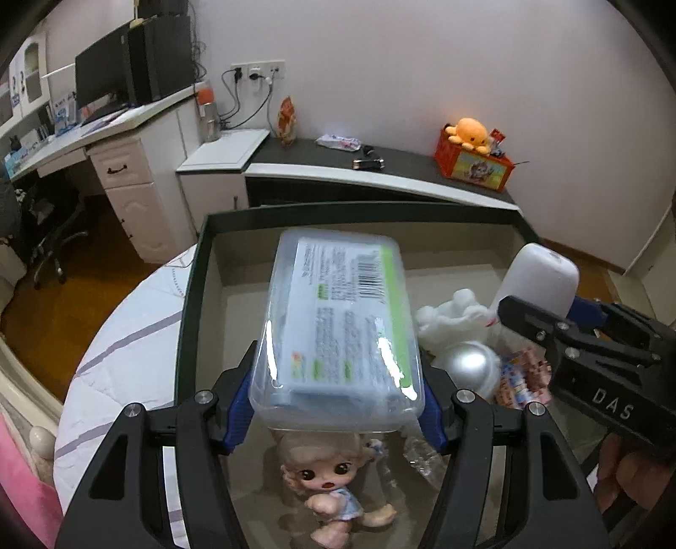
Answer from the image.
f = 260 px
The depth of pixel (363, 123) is one hundred three centimetres.
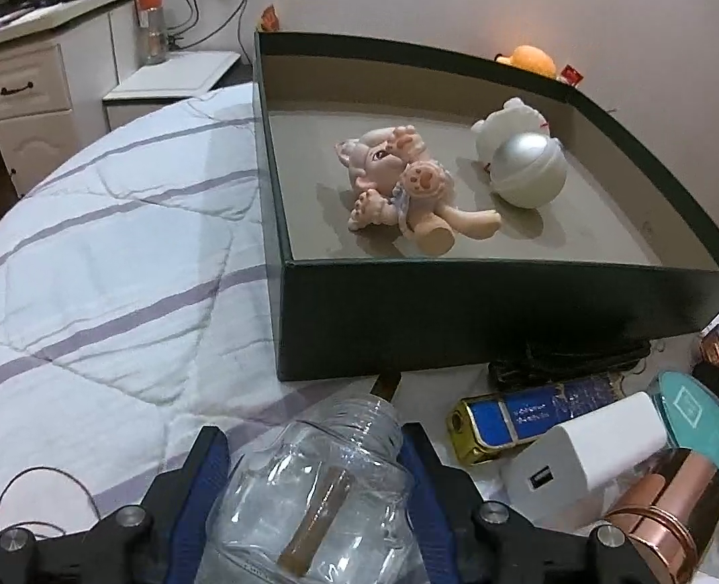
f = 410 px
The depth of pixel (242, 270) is sixteen centimetres.
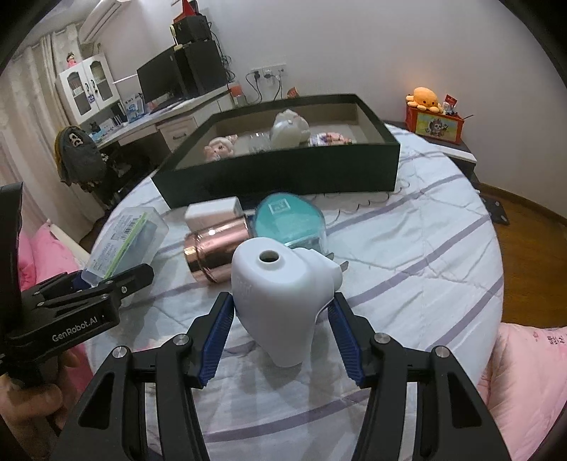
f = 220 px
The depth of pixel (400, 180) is twenty-one centimetres.
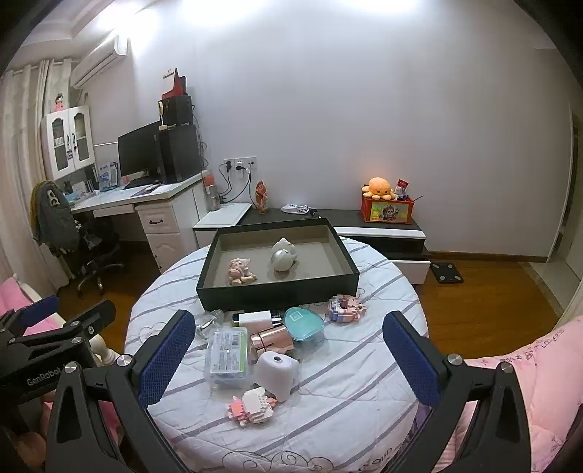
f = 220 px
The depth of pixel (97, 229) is one hundred forty centimetres.
